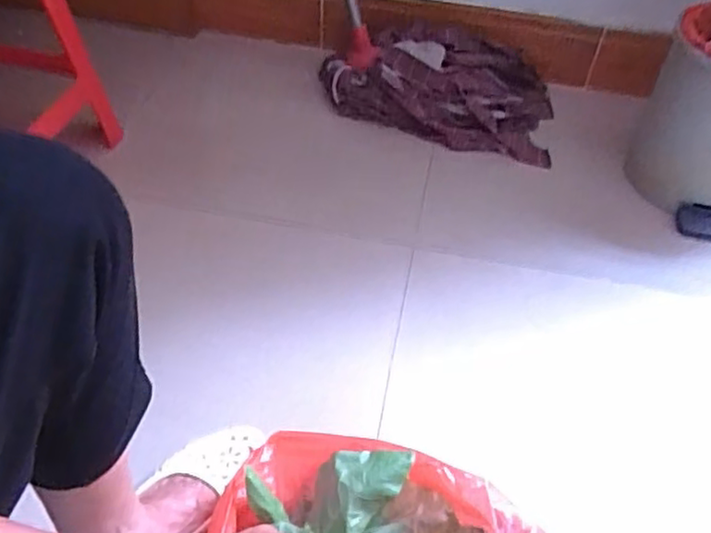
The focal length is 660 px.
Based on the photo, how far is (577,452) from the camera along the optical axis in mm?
810

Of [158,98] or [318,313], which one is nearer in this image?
[318,313]

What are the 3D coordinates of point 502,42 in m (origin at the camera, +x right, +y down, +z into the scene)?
(0.272, -0.414, 1.219)

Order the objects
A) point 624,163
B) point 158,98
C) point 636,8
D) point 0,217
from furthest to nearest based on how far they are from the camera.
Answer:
point 636,8, point 158,98, point 624,163, point 0,217

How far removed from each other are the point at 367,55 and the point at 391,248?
495 millimetres

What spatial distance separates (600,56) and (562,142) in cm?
21.0

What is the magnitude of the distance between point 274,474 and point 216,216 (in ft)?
1.502

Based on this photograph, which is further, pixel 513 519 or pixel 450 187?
pixel 450 187

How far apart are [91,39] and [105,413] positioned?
0.993 meters

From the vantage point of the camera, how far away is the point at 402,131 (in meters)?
1.140

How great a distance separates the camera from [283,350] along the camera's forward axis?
0.836 m

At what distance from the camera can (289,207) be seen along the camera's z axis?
100.8 cm

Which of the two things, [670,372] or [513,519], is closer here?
[513,519]

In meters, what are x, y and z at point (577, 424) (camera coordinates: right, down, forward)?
(0.278, 0.198, 0.824)

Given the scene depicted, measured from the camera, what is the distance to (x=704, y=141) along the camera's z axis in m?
0.936

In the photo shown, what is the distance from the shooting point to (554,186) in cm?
106.3

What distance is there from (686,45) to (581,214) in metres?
0.279

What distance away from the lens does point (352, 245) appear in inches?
36.77

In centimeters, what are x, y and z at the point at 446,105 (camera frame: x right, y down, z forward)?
(15.1, -26.8, 109.9)

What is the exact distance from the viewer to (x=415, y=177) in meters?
1.009

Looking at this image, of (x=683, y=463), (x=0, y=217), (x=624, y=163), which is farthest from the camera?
(x=624, y=163)

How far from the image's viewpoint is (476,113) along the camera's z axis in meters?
1.084

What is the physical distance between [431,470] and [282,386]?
28.1 cm
